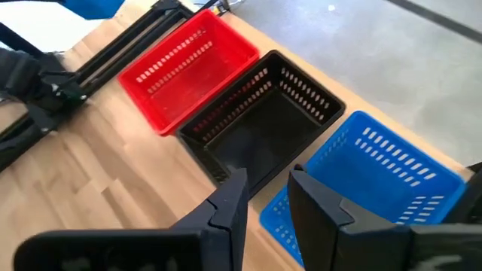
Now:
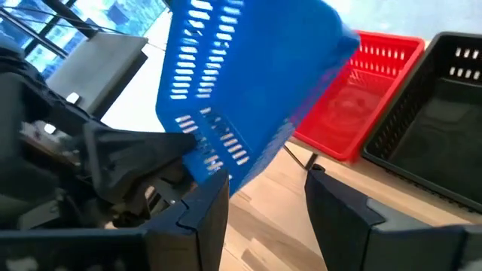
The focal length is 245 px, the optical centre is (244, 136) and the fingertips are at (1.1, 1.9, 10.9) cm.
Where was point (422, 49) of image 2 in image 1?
[256, 58]
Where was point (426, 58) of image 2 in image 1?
[259, 65]
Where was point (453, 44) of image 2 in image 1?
[281, 63]
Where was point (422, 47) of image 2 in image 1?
[257, 57]
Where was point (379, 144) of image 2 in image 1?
[198, 129]
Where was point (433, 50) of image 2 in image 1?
[265, 60]
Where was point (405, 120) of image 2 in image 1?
[233, 112]
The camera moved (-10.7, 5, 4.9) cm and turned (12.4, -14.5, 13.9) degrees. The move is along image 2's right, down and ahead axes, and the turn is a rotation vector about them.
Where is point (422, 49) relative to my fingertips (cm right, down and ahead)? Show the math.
In image 1: (256, 58)
Lens distortion: small
With the camera's turn undone = (256, 58) rotated by (-12.4, 14.5, -13.9) degrees = (305, 103)
Disparity in x = 305 − 422 = -117 px
Pixels from centre = 305 − 244 = 61 px
Depth = (focal length × move right − pixels from centre × move ahead) ÷ disparity = (245 × (-10.7) − 61 × 4.9) ÷ (-117) = (-2621.5 − 298.9) ÷ (-117) = -2920.4 ÷ (-117) = 25.0 cm
Right of the camera ≈ 18.4 cm
Down from the camera ≈ -9.0 cm
From the fingertips = (right, down, depth) − fingertips = (18.4, -9.0, 25.0) − (1.1, 1.9, 10.9) = (17.3, -10.9, 14.1) cm
Would closing now pinch that exact spot? no
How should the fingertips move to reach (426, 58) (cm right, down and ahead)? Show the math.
In image 1: (259, 65)
Lens distortion: small
With the camera's turn undone = (259, 65) rotated by (-12.4, 14.5, -13.9) degrees = (310, 109)
Disparity in x = 310 − 426 = -116 px
Pixels from centre = 310 − 244 = 66 px
Depth = (focal length × move right − pixels from centre × move ahead) ÷ disparity = (245 × (-10.7) − 66 × 4.9) ÷ (-116) = (-2621.5 − 323.4) ÷ (-116) = -2944.9 ÷ (-116) = 25.4 cm
Right of the camera ≈ 19.2 cm
Down from the camera ≈ -8.2 cm
From the fingertips = (right, down, depth) − fingertips = (19.2, -8.2, 25.4) − (1.1, 1.9, 10.9) = (18.1, -10.1, 14.5) cm
Would closing now pinch that exact spot? no
